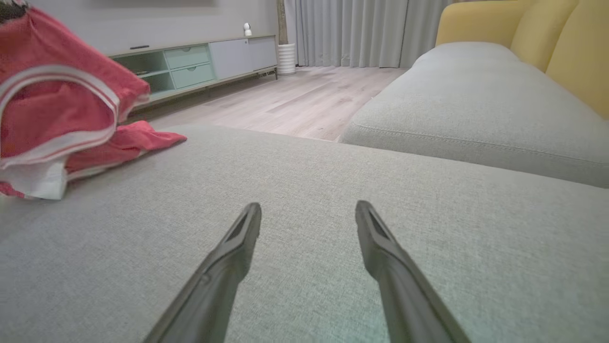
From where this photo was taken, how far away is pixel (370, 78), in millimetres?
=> It's about 2690 mm away.
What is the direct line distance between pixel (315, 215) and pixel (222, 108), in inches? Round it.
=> Best guess: 83 in.
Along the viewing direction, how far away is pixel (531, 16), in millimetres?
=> Depth: 1453 mm.
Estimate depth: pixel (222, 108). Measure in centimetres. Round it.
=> Approximately 204 cm.
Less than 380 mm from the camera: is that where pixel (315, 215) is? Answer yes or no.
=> Yes.
